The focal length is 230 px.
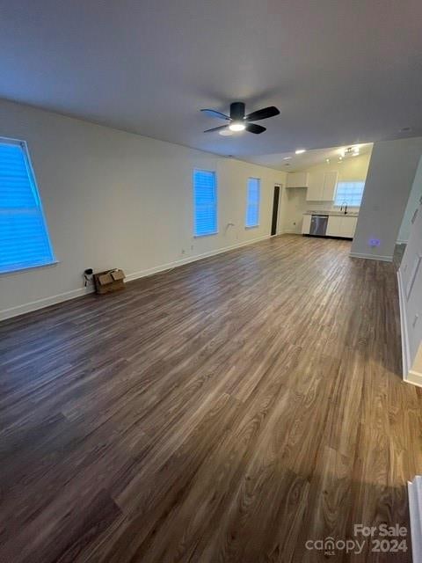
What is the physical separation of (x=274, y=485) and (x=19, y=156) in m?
3.91

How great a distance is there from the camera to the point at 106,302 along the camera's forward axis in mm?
3348

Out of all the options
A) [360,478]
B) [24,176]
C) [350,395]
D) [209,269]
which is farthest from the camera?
[209,269]

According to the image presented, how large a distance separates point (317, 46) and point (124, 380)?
9.60 ft

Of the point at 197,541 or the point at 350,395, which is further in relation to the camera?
the point at 350,395

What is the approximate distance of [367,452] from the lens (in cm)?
134

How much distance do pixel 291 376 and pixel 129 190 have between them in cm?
363

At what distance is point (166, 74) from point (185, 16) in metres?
0.71

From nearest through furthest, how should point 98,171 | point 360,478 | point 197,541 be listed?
point 197,541 < point 360,478 < point 98,171

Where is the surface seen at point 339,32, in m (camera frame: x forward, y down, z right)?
(1.51, -1.64, 0.85)

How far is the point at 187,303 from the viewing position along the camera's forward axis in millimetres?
3295

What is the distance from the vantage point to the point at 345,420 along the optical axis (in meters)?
1.55

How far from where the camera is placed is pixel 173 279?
4.31 m

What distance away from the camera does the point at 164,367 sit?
6.70ft

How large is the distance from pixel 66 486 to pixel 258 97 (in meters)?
3.53

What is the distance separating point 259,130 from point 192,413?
3.21 metres

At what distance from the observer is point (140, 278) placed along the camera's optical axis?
4344 mm

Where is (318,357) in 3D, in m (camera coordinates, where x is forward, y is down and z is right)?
(2.17, 0.72, 1.02)

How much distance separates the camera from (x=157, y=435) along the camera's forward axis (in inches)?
57.2

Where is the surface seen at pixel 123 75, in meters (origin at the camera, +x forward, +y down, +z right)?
(2.01, -1.81, -0.77)

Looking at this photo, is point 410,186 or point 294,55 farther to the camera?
point 410,186

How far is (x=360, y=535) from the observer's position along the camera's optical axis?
1018 mm

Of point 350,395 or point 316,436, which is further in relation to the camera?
point 350,395
